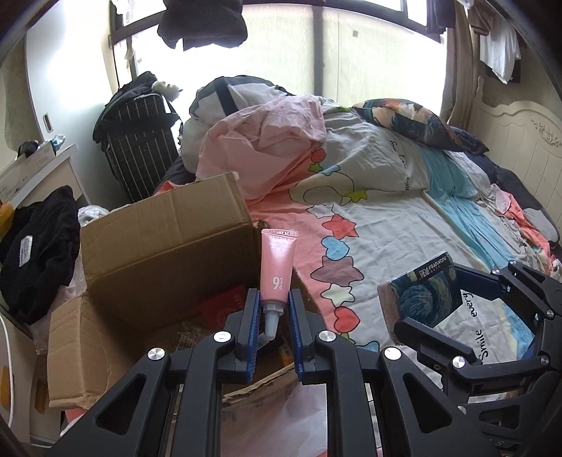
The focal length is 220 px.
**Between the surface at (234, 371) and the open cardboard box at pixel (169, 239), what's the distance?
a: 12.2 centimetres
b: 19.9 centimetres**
b

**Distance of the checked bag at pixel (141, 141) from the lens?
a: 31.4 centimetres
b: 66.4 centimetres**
b

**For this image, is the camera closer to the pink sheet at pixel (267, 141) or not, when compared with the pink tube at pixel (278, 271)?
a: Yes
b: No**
b

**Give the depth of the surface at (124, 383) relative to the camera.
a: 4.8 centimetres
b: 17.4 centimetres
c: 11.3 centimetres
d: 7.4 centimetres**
a

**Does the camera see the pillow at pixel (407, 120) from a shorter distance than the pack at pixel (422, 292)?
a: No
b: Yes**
a

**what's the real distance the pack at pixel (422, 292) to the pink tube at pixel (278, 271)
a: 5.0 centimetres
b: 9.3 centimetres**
b

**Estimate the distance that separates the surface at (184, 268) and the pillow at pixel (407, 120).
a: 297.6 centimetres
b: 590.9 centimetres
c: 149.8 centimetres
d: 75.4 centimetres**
d

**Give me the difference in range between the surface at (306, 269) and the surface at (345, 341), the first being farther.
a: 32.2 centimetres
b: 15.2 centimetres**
a

